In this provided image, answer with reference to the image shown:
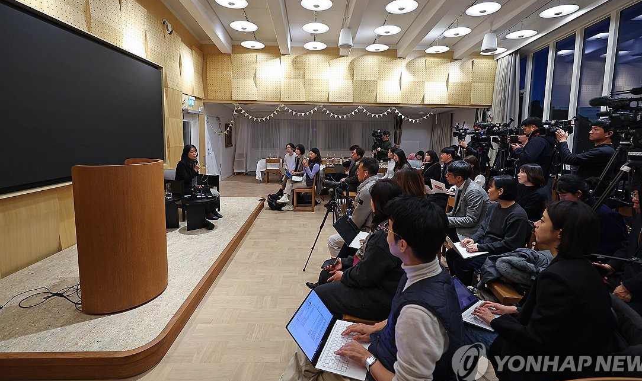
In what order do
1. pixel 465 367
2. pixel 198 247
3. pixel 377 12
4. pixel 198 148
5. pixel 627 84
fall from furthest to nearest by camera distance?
pixel 198 148
pixel 377 12
pixel 627 84
pixel 198 247
pixel 465 367

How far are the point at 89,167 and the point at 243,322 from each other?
1554 mm

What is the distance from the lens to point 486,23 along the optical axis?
6518mm

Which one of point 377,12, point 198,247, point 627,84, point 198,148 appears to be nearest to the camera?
point 198,247

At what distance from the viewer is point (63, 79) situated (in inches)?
132

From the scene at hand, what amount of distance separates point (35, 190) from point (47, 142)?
46 cm

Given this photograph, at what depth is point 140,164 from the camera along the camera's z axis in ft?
8.01

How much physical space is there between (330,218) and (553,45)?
5475 mm

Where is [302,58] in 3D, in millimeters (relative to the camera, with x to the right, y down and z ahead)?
(-474, -3270, 8581)

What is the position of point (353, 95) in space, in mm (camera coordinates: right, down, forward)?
(807, -2417, 8766)

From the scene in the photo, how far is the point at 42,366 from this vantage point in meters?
2.01

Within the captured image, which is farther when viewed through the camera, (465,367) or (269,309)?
(269,309)

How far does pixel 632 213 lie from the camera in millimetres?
2417

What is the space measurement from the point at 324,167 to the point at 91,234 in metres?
6.66

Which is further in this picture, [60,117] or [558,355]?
[60,117]

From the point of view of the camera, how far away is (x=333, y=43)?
8.51 metres

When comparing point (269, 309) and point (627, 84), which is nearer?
point (269, 309)

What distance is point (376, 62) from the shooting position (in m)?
8.67

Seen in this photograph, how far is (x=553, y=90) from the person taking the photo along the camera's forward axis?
269 inches

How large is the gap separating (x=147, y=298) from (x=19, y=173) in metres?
1.56

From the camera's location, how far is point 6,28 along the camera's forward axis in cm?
272

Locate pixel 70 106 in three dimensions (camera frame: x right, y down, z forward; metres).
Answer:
(-2.53, -0.85, 3.47)

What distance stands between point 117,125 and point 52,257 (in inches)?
66.9
